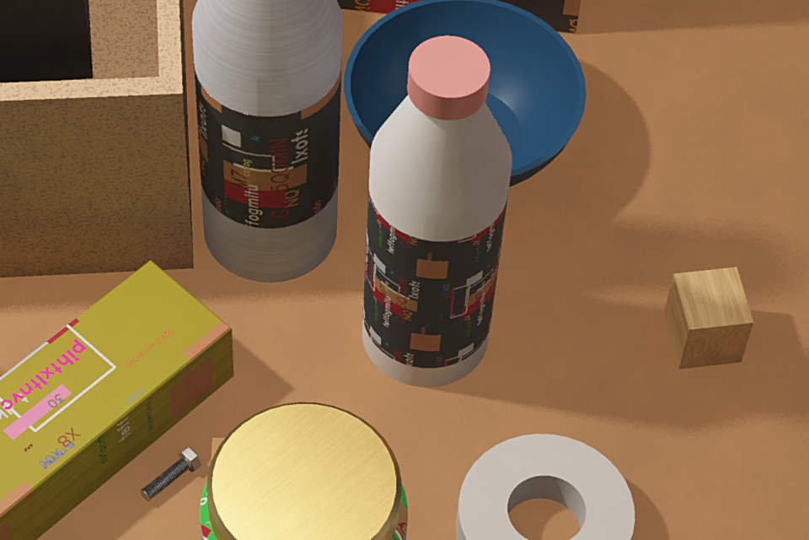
Compute the depth of the block at pixel <708, 317> in camera coordinates. [inches] Use a full sentence.
=> The camera sees the block at pixel <708, 317> at a depth of 35.9 inches.
Which is at less depth: the point at <371, 117> or the bottle at pixel <435, 220>? Use a full sentence.
=> Comparing the point at <371, 117> and the bottle at pixel <435, 220>, the smaller distance from the camera belongs to the bottle at pixel <435, 220>.
Camera-to-bolt at pixel <172, 473> range? [inches] Use a full sentence.
=> In camera coordinates, the bolt at pixel <172, 473> has a depth of 34.8 inches.
Am I right that the point at <525, 109> is closer to the camera than the point at <483, 505>, or not?
=> no
Depth estimate for the point at <619, 288>, please. [inches] Use a full sentence.
=> The estimated depth of the point at <619, 288> from the camera is 37.6 inches.
How far into the scene is the point at <413, 534>, counting from the camera? [inches] Use a full sentence.
=> From the lens, the point at <413, 534> is about 34.6 inches away.
How far are the bolt at pixel <172, 473> and the point at <371, 117> from each other? [inches] Use a full sentence.
=> The vector from the bolt at pixel <172, 473> to the point at <371, 117> has a length of 7.9 inches.
